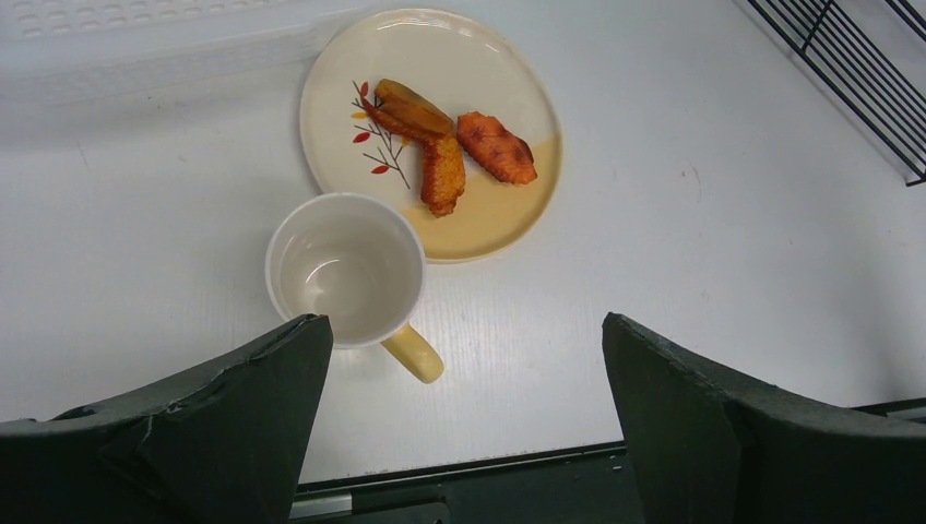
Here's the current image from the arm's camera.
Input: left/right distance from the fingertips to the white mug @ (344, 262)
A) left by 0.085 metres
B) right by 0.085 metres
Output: A)
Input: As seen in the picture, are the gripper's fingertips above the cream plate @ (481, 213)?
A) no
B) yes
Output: A)
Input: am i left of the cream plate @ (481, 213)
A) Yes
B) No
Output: A)
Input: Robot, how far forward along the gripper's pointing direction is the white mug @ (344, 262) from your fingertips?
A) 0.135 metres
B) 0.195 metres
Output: A)
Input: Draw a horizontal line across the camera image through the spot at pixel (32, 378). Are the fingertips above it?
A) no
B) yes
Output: B)
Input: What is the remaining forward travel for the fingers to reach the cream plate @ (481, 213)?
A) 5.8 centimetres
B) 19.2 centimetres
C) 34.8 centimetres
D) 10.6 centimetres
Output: B)
